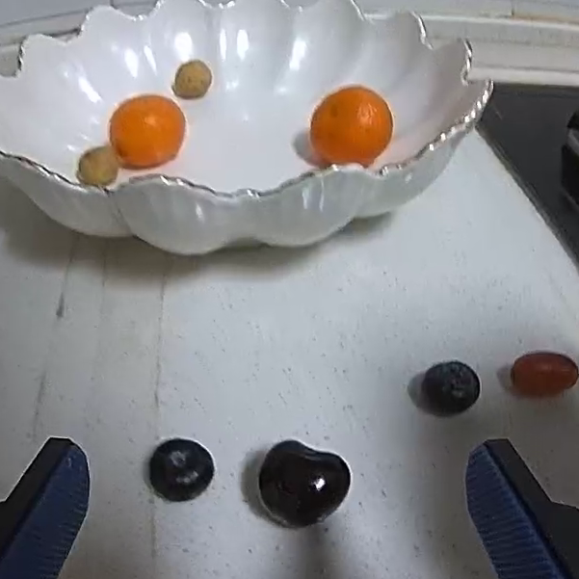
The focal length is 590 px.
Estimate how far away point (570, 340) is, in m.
0.241
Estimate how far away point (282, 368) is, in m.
0.234
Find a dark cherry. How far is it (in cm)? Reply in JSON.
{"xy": [302, 484], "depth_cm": 17.4}
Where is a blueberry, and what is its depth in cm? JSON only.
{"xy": [452, 383], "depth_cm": 21.1}
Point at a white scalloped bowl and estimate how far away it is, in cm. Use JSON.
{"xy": [243, 36], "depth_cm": 41.4}
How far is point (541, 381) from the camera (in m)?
0.214
